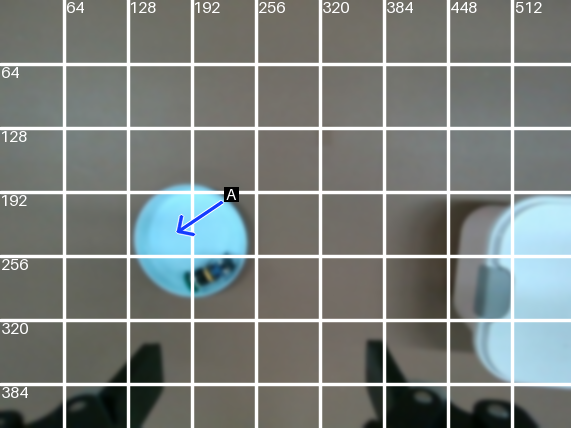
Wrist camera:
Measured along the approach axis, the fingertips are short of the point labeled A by 16.2 inches.
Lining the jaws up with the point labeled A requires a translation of 6.8 inches to the left and 0.1 inches up.
